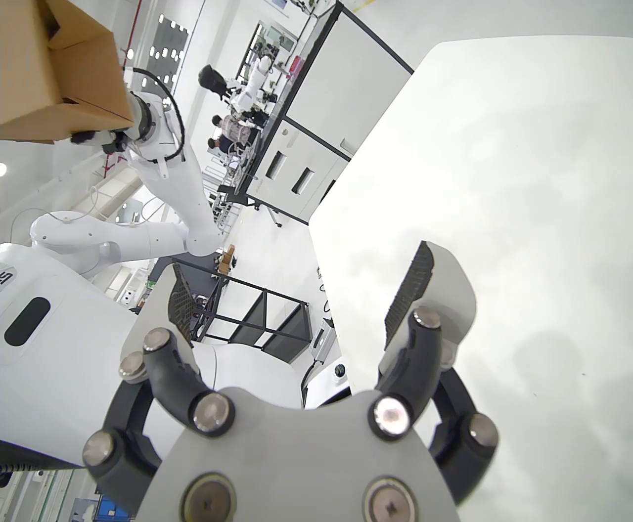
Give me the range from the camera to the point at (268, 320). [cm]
Maybe 245.5 cm.
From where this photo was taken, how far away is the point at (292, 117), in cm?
Looks like 87.7 cm.
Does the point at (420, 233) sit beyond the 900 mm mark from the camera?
no
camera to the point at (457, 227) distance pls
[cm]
About 34.7 cm.
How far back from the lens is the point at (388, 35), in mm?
Depth: 2657 mm.
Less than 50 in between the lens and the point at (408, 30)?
no
